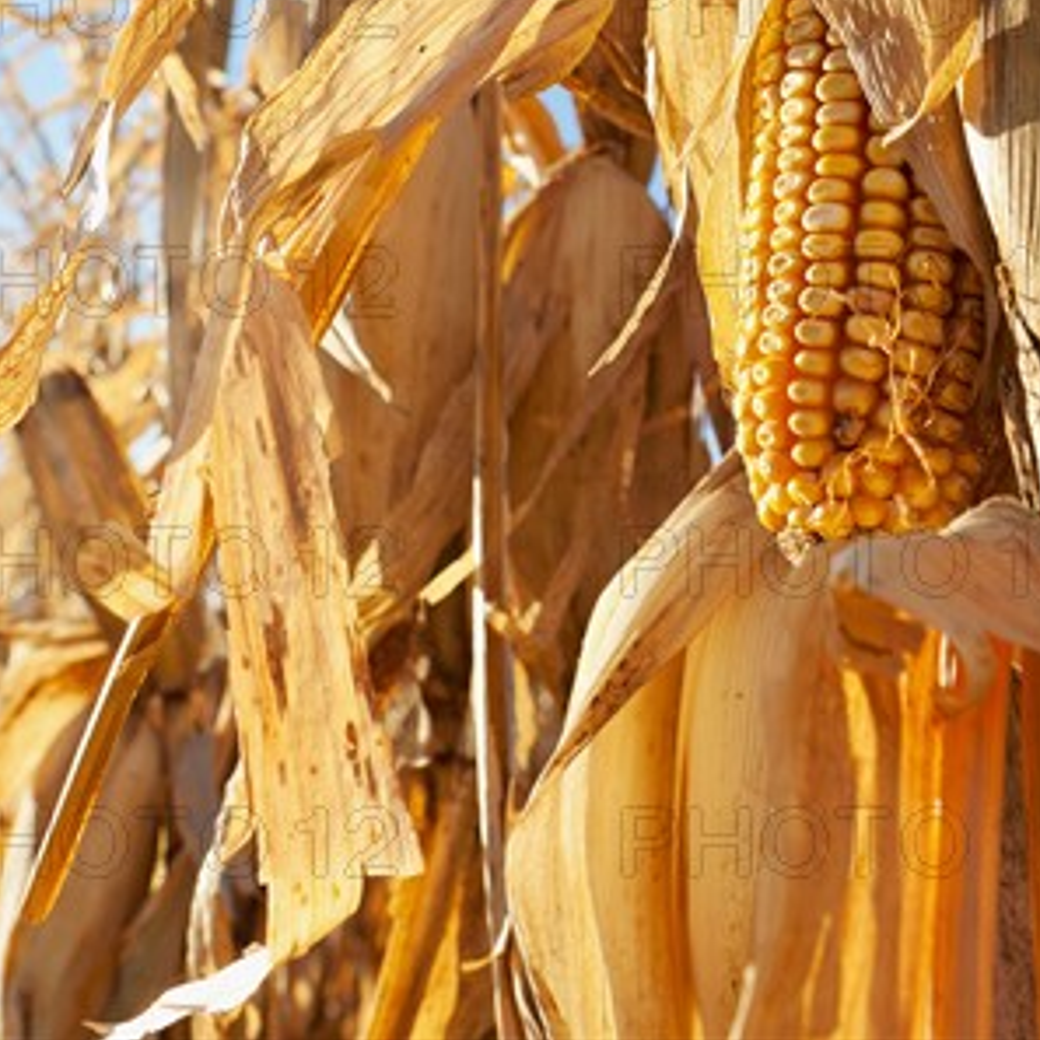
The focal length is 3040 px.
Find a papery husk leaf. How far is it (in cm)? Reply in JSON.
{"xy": [295, 642], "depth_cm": 62.8}
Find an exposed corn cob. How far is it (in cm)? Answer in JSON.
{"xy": [849, 309], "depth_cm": 61.9}
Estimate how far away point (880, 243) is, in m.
0.62
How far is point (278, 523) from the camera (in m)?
0.64
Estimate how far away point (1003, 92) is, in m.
0.59
